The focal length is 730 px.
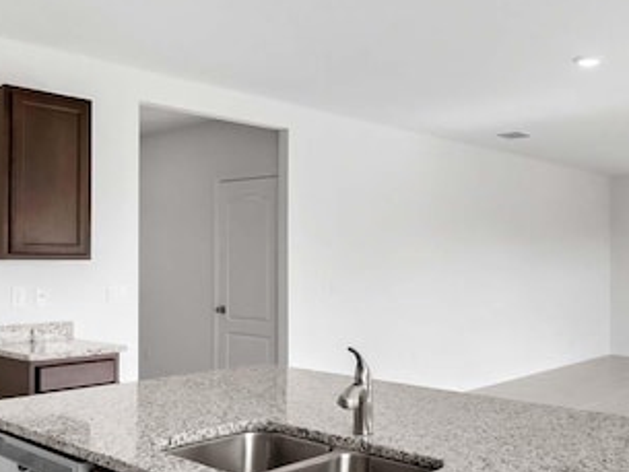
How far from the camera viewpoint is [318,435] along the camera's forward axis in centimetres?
201

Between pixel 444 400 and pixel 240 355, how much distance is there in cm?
412

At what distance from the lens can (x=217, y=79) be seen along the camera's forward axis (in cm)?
513

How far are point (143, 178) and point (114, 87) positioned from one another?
2918 mm

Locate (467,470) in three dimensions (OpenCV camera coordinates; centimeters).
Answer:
(35, 54, 162)

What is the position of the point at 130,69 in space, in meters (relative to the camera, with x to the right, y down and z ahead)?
(-1.12, -1.04, 4.93)

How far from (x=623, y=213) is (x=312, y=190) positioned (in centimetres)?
591

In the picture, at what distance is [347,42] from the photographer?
419 cm

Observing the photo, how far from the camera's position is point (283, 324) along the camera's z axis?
18.8ft

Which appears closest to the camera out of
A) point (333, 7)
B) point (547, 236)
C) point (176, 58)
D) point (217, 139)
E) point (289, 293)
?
point (333, 7)

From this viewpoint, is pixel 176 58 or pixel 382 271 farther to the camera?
pixel 382 271

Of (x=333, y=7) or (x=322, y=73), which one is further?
(x=322, y=73)

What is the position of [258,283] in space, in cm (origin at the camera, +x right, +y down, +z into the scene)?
(-44, 40, 624)

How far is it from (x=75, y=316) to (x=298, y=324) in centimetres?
171

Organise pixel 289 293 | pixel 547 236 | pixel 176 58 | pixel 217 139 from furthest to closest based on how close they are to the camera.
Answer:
1. pixel 547 236
2. pixel 217 139
3. pixel 289 293
4. pixel 176 58

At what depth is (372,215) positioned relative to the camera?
6.45 meters

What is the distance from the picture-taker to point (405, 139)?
683cm

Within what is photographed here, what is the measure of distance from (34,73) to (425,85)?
2.41 metres

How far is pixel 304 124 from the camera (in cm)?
593

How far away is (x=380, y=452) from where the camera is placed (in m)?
1.85

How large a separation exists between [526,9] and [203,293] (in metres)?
4.24

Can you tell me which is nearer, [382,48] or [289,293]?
[382,48]

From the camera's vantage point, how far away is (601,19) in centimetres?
359
